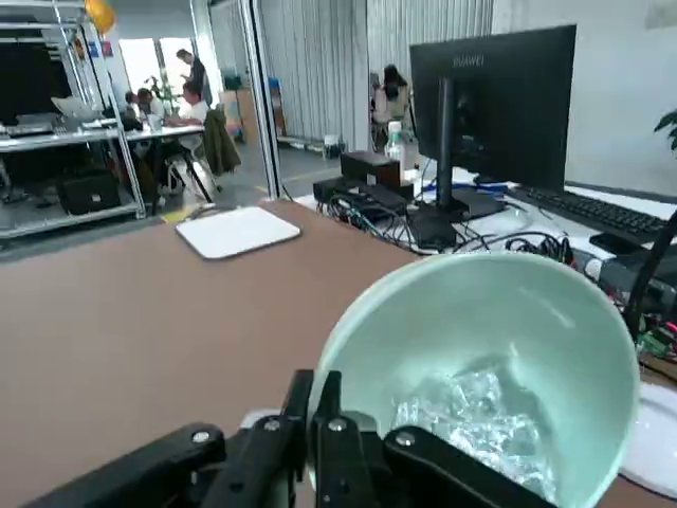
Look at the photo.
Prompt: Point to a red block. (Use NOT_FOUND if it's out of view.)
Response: NOT_FOUND

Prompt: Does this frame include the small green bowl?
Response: Yes.

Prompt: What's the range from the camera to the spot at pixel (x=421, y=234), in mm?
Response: 916

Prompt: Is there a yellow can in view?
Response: No.

